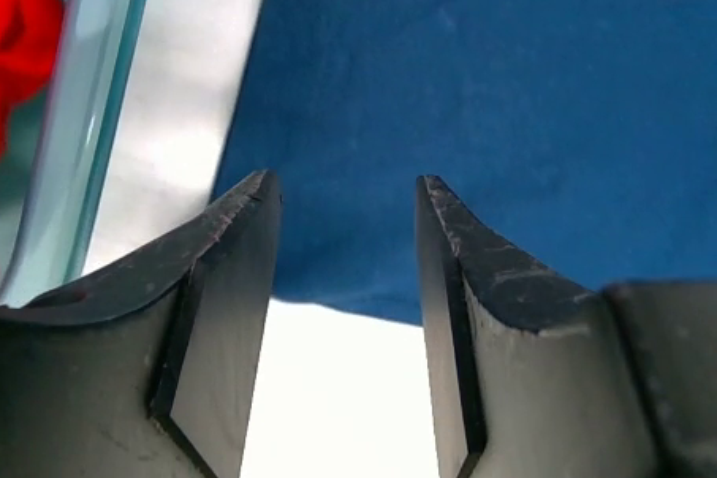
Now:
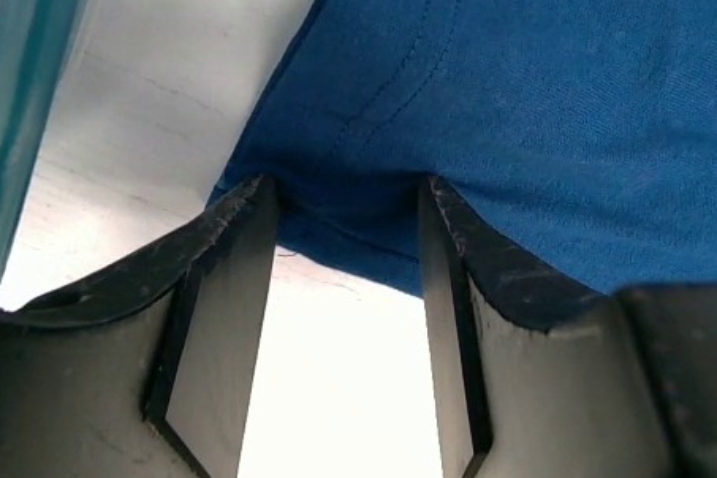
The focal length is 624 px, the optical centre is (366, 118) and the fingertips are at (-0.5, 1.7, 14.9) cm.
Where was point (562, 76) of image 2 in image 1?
[395, 122]
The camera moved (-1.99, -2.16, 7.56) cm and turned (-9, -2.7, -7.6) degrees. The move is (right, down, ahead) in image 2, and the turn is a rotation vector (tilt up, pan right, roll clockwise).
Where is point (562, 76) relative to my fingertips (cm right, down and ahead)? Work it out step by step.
Same point in image 1: (395, 122)
Lens distortion: small
With the camera's turn undone = (395, 122) rotated by (9, 2.7, 7.6) degrees = (431, 29)
Parallax in x = 431 - 562 = -131 px
Pixels from centre = 431 - 366 = 65 px
Depth = (focal length * move right - pixels from centre * move ahead) / parallax = (624 * (-1.99) - 65 * 7.56) / (-131) = (-1241.76 - 491.4) / (-131) = -1733.16 / (-131) = 13.2 cm
Right of the camera = (x - centre x) * depth / focal length = (562 - 366) * 13.2 / 624 = 4.1 cm
Down from the camera = (y - centre y) * depth / focal length = (76 - 118) * 13.2 / 624 = -0.9 cm
From the fingertips = (right, down, depth) - fingertips = (4.1, -0.9, 13.2) - (-0.5, 1.7, 14.9) = (4.6, -2.6, -1.7) cm
Between the fingers? no
